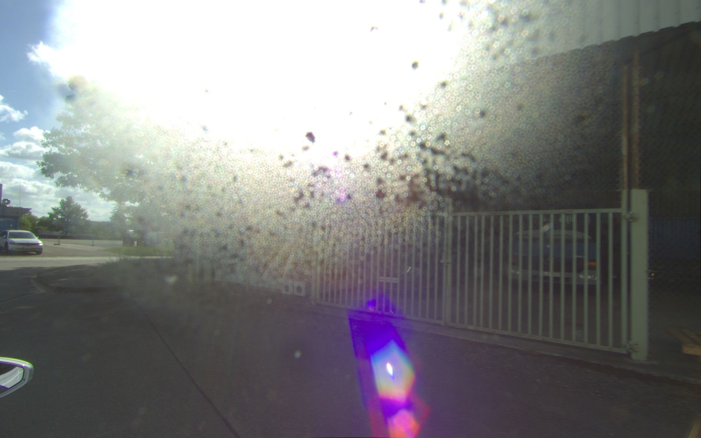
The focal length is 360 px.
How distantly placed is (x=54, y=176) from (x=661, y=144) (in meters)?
25.3

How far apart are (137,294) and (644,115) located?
10.1 meters

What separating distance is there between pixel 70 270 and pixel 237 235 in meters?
6.11

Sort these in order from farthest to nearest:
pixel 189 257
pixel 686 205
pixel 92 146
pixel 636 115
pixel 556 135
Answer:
1. pixel 92 146
2. pixel 686 205
3. pixel 556 135
4. pixel 189 257
5. pixel 636 115

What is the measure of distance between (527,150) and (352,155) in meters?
6.88

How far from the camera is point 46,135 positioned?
16.1m

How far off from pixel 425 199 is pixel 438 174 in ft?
13.4

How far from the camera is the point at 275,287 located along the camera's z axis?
9033 millimetres

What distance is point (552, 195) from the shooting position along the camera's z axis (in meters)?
17.3

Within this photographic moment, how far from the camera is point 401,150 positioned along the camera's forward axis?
14436 mm

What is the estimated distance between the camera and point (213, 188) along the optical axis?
435 inches

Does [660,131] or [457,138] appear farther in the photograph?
[660,131]

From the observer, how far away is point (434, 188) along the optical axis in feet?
65.9

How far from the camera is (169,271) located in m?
9.44

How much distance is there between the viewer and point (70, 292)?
8.72 metres

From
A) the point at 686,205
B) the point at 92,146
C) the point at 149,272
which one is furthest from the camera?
the point at 92,146

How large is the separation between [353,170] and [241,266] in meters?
8.49

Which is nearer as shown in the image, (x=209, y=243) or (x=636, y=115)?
(x=636, y=115)

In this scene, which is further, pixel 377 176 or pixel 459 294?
pixel 377 176

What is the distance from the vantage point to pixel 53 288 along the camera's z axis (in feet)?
29.6

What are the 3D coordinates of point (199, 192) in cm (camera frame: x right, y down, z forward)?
(-440, -93, 1042)

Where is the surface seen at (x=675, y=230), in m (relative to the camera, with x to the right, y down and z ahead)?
(9.00, 0.13, 9.92)

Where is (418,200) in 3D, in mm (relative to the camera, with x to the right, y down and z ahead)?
(4046, -1479, 21509)
